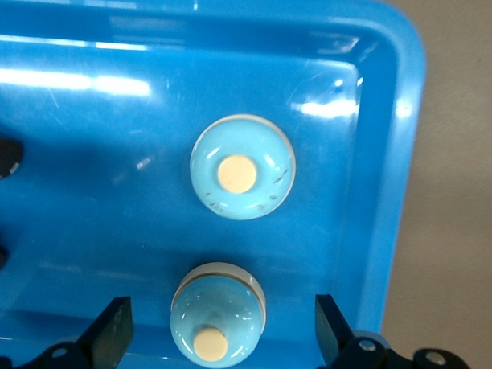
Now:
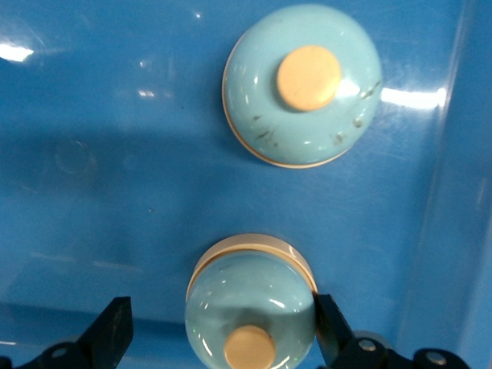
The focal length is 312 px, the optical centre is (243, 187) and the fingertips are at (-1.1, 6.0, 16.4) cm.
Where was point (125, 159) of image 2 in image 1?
[124, 210]
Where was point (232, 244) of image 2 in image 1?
[205, 270]
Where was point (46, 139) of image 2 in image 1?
[69, 196]
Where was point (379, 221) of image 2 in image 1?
[306, 253]
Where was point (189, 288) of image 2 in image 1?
[173, 300]
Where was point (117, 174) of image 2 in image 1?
[119, 219]
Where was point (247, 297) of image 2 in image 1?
[212, 308]
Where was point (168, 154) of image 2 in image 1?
[156, 207]
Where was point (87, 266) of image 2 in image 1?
[92, 280]
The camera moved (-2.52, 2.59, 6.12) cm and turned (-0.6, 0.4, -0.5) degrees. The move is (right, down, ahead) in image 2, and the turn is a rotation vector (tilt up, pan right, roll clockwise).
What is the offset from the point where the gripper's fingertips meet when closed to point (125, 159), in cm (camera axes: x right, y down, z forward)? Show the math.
Same point in image 1: (124, 210)
Lens distortion: small
Without the rotation = (124, 210) rotated by (0.6, -0.4, 0.5) degrees = (121, 206)
Disparity in y = 206 - 159 = 47 px
Pixels from centre = 206 - 187 = 19 px
Depth = (focal length * move down - pixels from centre * move ahead) / disparity = (312 * 2.59 - 19 * 6.12) / 47 = (808.08 - 116.28) / 47 = 691.8 / 47 = 14.7 cm
Right of the camera = (x - centre x) * depth / focal length = (125 - 243) * 14.7 / 312 = -5.6 cm
Down from the camera = (y - centre y) * depth / focal length = (159 - 187) * 14.7 / 312 = -1.3 cm
From the fingertips = (right, down, depth) - fingertips = (-5.6, -1.3, 14.7) - (-1.1, 6.0, 16.4) = (-4.5, -7.3, -1.7) cm
Between the fingers? no
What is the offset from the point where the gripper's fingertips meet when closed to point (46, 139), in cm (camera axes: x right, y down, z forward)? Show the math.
Same point in image 1: (69, 196)
Lens distortion: small
Without the rotation = (69, 196) rotated by (0.6, -0.4, 0.5) degrees = (66, 191)
Disparity in y = 191 - 139 = 52 px
Pixels from centre = 191 - 187 = 4 px
Depth = (focal length * move down - pixels from centre * move ahead) / disparity = (312 * 2.59 - 4 * 6.12) / 52 = (808.08 - 24.48) / 52 = 783.6 / 52 = 15.1 cm
Right of the camera ≈ -9.7 cm
Down from the camera ≈ -2.4 cm
From the fingertips = (right, down, depth) - fingertips = (-9.7, -2.4, 15.1) - (-1.1, 6.0, 16.4) = (-8.6, -8.4, -1.3) cm
Between the fingers? no
